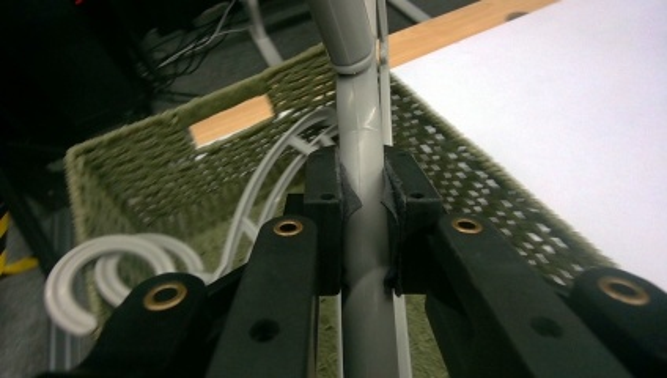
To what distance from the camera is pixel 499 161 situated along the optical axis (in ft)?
1.219

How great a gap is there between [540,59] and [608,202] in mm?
234

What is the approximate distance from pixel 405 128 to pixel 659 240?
0.835ft

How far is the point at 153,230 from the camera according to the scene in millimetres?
342

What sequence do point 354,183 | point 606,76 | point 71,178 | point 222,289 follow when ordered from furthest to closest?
point 606,76 → point 71,178 → point 354,183 → point 222,289

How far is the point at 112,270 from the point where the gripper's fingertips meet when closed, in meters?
0.177

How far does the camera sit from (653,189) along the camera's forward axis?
13.24 inches

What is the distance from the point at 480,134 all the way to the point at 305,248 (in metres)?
0.377

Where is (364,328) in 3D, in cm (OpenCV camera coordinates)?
(0.8, 3.6, 8.8)

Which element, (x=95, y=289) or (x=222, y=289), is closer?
(x=222, y=289)

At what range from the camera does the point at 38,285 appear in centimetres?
105.3

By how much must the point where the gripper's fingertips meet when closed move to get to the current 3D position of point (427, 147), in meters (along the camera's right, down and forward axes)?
(0.065, -0.036, 0.163)

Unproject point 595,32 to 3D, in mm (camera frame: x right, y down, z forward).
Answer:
(380, -228, 492)

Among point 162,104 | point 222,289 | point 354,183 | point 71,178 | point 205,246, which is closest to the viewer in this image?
point 222,289

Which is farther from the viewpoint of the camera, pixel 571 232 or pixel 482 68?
pixel 482 68

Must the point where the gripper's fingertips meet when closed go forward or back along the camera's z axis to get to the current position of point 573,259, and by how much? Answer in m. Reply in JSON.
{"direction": "forward", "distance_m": 0.082}

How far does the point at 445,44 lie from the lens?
0.532 metres

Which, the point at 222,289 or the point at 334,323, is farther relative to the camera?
the point at 334,323

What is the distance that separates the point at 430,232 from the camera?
0.272ft

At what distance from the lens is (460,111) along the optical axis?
0.421m

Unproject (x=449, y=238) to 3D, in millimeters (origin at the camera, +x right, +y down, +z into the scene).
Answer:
(25, 11, 73)

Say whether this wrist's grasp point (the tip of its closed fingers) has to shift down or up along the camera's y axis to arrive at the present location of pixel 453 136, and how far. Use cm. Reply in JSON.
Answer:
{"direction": "up", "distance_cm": 3.9}

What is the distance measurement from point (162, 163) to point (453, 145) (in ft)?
0.813

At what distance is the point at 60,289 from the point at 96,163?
12.4 centimetres

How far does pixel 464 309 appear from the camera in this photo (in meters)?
0.065

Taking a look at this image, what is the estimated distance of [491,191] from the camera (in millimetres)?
229

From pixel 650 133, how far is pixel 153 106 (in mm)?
1677
